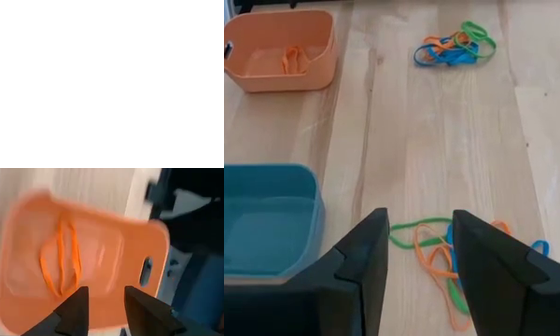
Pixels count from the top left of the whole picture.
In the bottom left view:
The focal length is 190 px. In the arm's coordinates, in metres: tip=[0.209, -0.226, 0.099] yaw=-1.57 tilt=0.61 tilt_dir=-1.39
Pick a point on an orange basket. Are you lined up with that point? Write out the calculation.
Orange basket: at (74, 261)
Where the gripper would land if it went straight down: (41, 262)
Error right in the picture ≈ 0.033 m
Error up in the picture ≈ -0.003 m
Picture right, in the arm's axes = (cos(yaw), sin(yaw)) = (cos(-1.57), sin(-1.57)) = (0.001, -1.000)
Picture up, in the arm's axes = (-sin(yaw), cos(yaw)) = (1.000, 0.001)
Move = error right × picture right + error up × picture up = 0.033 × (0.001, -1.000) + (-0.003) × (1.000, 0.001) = (-0.003, -0.033) m
Goal = tip + move = (0.209, -0.226) + (-0.003, -0.033) = (0.206, -0.259) m
Length of the move = √((-0.003)² + (-0.033)²) = 0.033 m
Lined up (within 0.02 m)? 0.033 ≥ 0.02, so no
